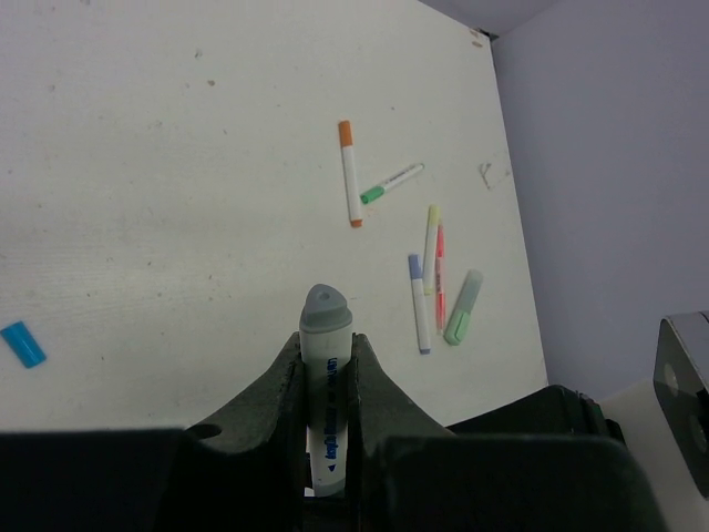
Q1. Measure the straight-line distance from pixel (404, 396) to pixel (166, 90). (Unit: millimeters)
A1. 377 millimetres.

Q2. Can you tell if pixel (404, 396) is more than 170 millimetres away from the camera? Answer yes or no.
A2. No.

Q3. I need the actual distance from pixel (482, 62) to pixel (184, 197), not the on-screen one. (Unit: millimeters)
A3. 595 millimetres.

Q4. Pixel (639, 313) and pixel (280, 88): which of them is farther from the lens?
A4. Pixel (639, 313).

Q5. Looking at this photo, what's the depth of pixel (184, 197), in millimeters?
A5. 367 millimetres.

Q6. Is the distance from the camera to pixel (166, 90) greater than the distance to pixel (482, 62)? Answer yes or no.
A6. No.

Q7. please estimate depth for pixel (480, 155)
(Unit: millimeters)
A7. 688 millimetres.

